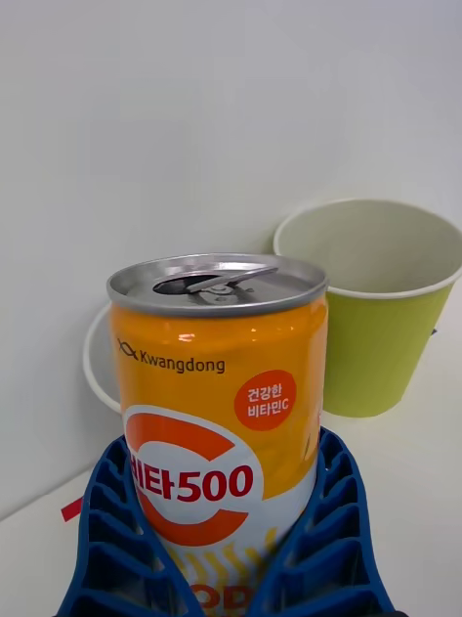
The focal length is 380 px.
Compute the depth of the surface at column 46, row 601 in camera coordinates.
A: 71 cm B: 235 cm C: 39 cm D: 129 cm
C: 39 cm
Kindly provide the distance between the surface at column 36, row 592 and the surface at column 389, row 178.
A: 130 cm B: 67 cm
B: 67 cm
depth from camera for the surface at column 432, row 118
A: 78 cm B: 111 cm C: 55 cm
C: 55 cm
Could you check if the surface at column 20, row 488 is closer to the camera than 30 cm?
A: Yes B: No
B: No
